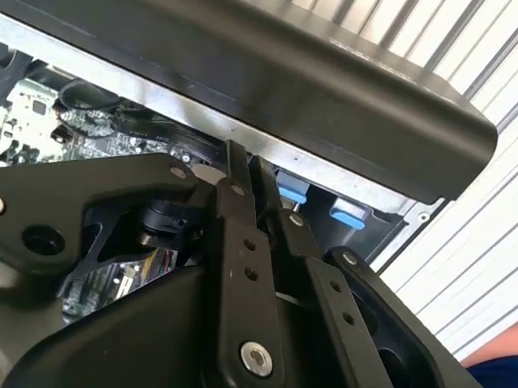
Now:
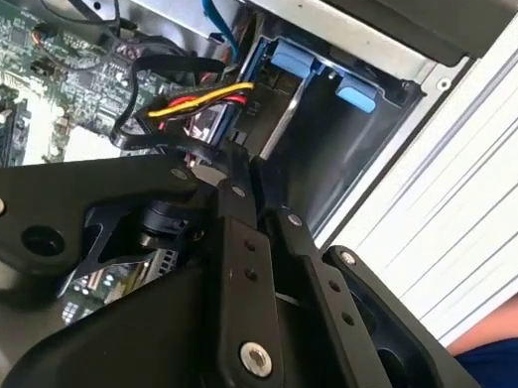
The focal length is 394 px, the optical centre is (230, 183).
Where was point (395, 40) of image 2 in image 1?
[379, 184]
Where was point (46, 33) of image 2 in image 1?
[65, 107]
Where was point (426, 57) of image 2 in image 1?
[407, 196]
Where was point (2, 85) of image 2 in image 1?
[24, 147]
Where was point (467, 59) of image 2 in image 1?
[443, 199]
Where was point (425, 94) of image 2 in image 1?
[407, 224]
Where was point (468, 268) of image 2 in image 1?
[467, 303]
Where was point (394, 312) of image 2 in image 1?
on the gripper
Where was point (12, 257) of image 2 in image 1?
on the gripper
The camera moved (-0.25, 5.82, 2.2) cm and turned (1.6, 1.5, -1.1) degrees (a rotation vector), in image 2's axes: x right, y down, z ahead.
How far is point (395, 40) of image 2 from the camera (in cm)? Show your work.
In image 1: (379, 184)
Lens distortion: small
Corrected for the turn = (379, 184) rotated by (-1.6, -1.5, 1.1) degrees = (367, 198)
Shift in y = 198 - 40 = 158 px
Pixels from centre = 198 - 183 = 15 px
Depth = (focal length × move down - pixels from centre × move ahead) / shift = (394 × 5.82 - 15 × 2.2) / 158 = (2293.08 - 33) / 158 = 2260.08 / 158 = 14.3 cm
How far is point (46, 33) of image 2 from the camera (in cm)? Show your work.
In image 1: (65, 107)
Lens distortion: small
Corrected for the turn = (65, 107) rotated by (-1.6, -1.5, 1.1) degrees = (55, 114)
Shift in y = 114 - 33 = 81 px
Pixels from centre = 114 - 183 = -69 px
Depth = (focal length × move down - pixels from centre × move ahead) / shift = (394 × 5.82 - (-69) × 2.2) / 81 = (2293.08 - (-151.8)) / 81 = 2444.88 / 81 = 30.2 cm
